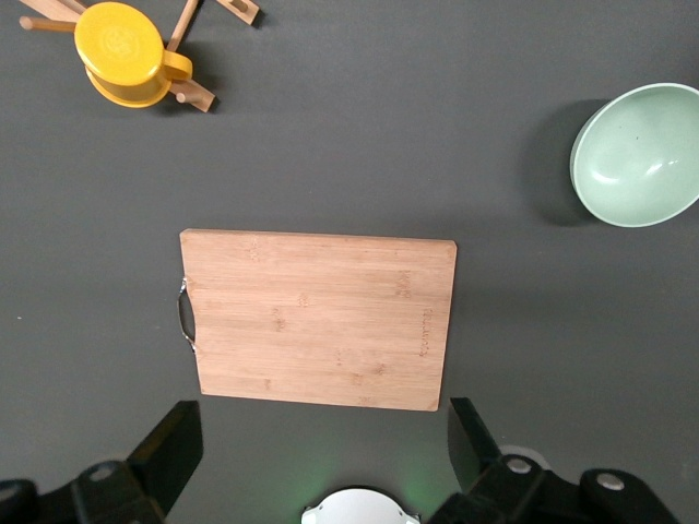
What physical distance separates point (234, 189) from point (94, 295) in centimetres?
25.2

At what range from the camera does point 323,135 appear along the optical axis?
468 mm

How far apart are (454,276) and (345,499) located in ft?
1.262

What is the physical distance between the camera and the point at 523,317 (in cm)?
52.5

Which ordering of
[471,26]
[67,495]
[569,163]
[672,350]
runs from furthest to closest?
[672,350] → [569,163] → [471,26] → [67,495]

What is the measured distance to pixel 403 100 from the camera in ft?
1.474

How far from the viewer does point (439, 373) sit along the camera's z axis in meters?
0.552

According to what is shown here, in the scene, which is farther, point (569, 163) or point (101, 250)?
point (101, 250)

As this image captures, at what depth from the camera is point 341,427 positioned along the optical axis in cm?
60.6

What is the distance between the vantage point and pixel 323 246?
1.641ft

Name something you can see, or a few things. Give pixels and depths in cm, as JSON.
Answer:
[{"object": "wooden cutting board", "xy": [318, 321], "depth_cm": 53.7}]

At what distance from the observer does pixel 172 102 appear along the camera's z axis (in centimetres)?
46.9

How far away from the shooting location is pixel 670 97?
0.396 meters

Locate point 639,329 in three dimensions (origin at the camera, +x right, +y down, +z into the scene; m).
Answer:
(0.355, 0.077, 0.519)

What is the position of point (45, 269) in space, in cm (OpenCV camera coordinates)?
(-40.6, 0.3, 55.4)

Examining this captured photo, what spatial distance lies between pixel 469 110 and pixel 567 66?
10.4cm

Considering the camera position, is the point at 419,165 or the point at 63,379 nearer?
the point at 419,165

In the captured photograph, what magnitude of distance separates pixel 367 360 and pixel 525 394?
0.718ft
